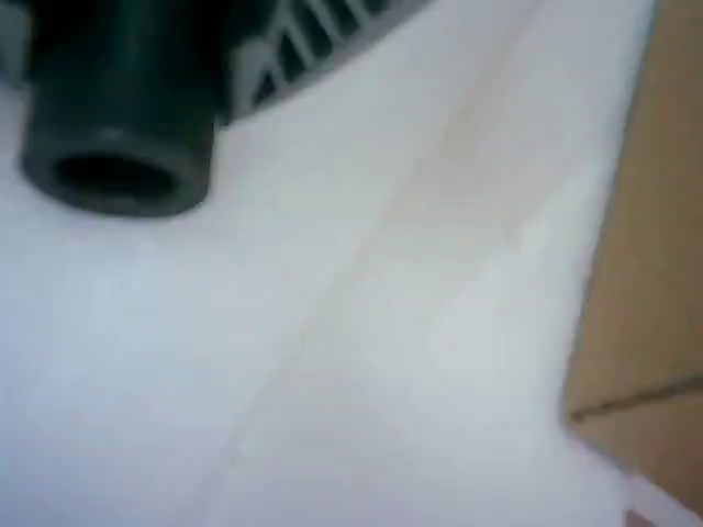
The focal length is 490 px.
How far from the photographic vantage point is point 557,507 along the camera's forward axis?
5.28 inches

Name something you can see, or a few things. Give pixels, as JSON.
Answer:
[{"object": "sleeve", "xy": [115, 133]}]
